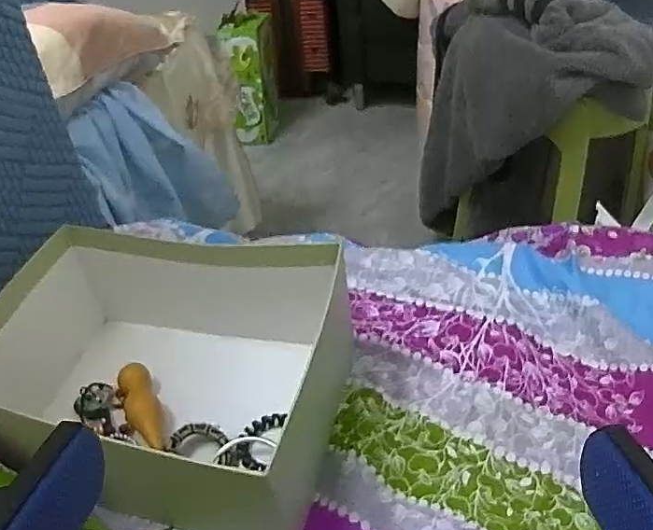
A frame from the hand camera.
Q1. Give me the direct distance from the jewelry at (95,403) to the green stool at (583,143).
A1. 70.8 centimeters

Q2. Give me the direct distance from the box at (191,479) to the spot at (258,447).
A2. 11.6 centimeters

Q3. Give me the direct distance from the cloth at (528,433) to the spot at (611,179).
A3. 63.2 centimeters

